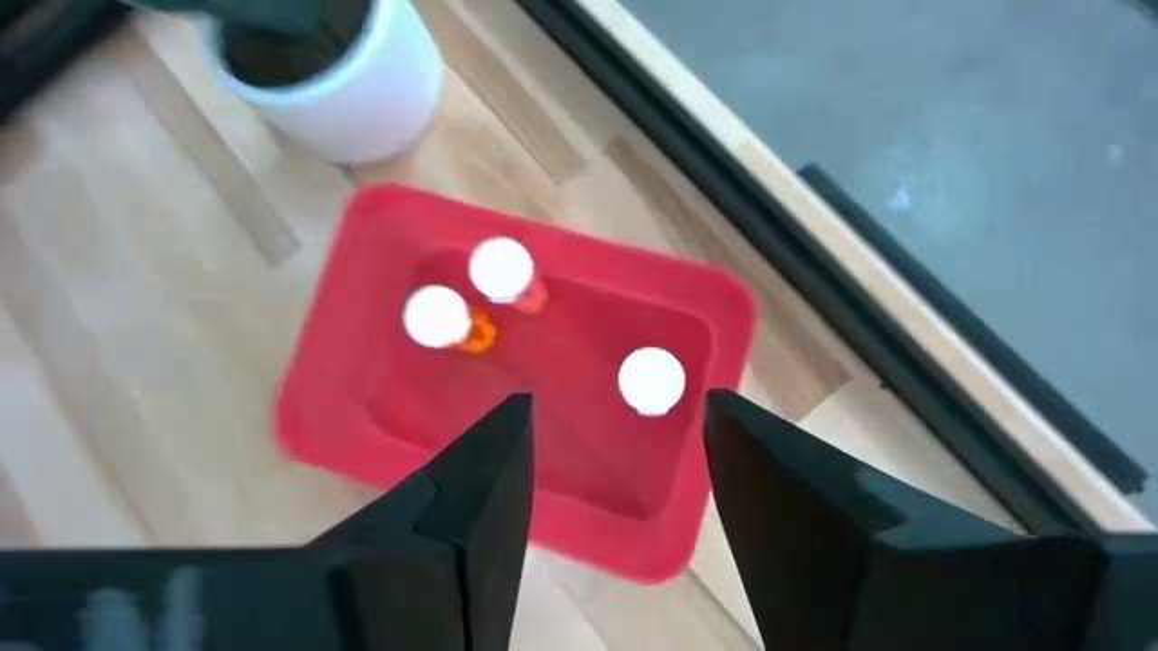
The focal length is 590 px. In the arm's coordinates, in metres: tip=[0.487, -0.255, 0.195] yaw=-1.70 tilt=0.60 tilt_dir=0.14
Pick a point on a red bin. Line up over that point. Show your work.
Red bin: pixel (346, 387)
Going straight down, the gripper lands at: (666, 441)
Gap right in the picture ≈ -0.159 m
Gap up in the picture ≈ 0.026 m
Picture right, in the arm's axes = (cos(yaw), sin(yaw)) = (cos(-1.70), sin(-1.70)) = (-0.129, -0.992)
Picture up, in the arm's axes = (-sin(yaw), cos(yaw)) = (0.992, -0.129)
Move = gap right · picture right + gap up · picture up = -0.159 · (-0.129, -0.992) + 0.026 · (0.992, -0.129) = (0.046, 0.154) m
Goal = tip + move = (0.487, -0.255) + (0.046, 0.154) = (0.533, -0.101) m
Length of the move = √(0.046² + 0.154²) = 0.161 m
Lined up before the move (within 0.02 m)? 0.161 ≥ 0.02, so no
